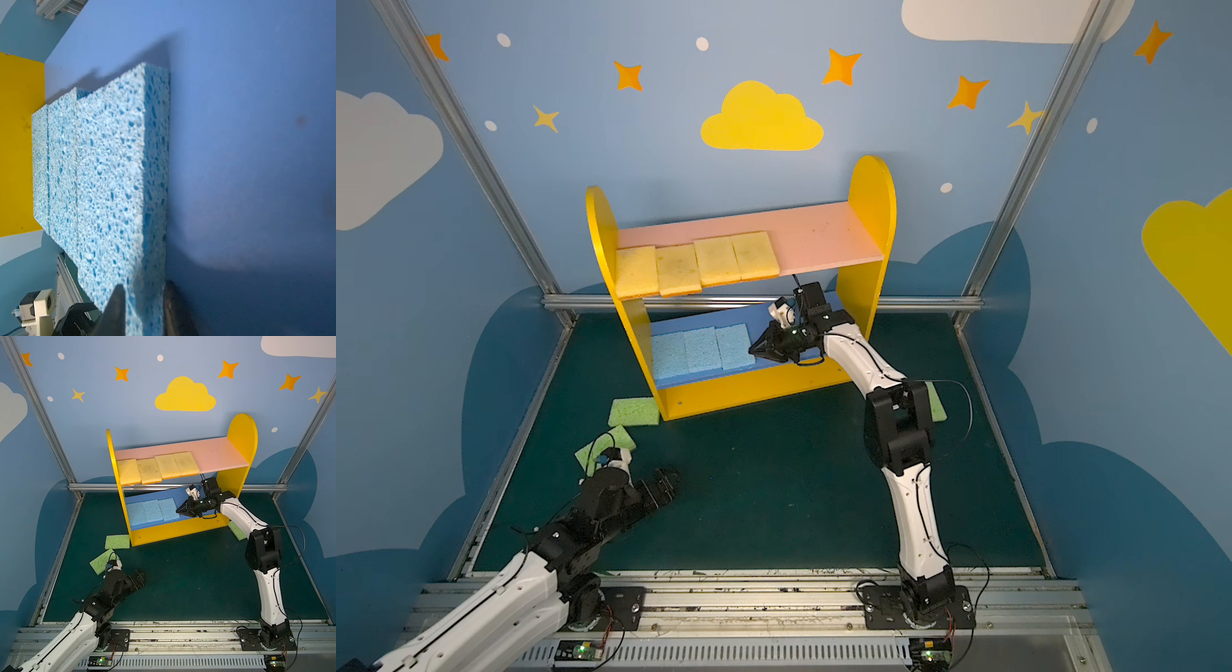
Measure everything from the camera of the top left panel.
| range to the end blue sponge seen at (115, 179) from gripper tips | 49 millimeters |
